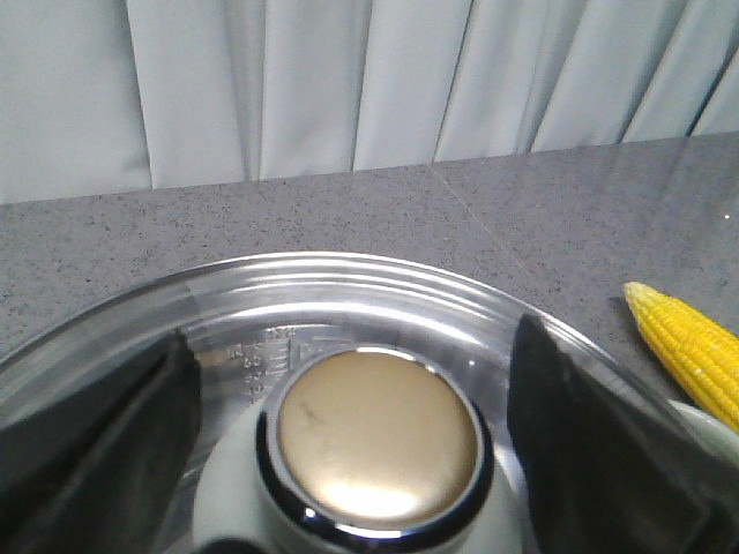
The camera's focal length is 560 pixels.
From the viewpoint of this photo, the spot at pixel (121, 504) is 8.1 cm away.
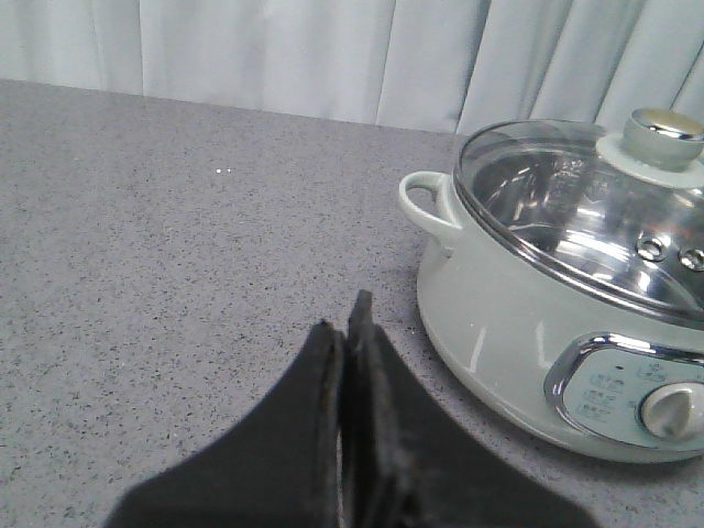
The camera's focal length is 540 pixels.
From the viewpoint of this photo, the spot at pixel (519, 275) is 30.2 cm away.
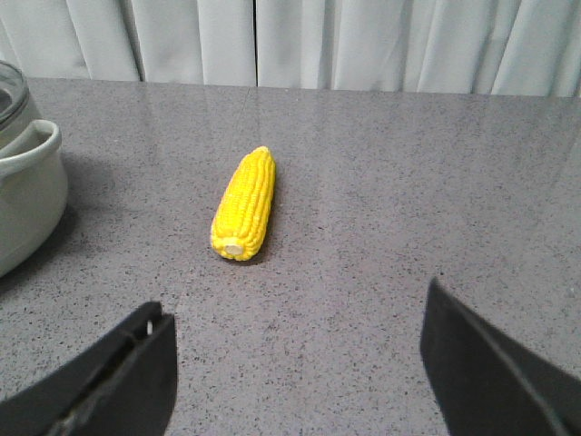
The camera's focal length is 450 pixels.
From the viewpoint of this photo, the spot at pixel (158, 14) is 69.5 cm away.
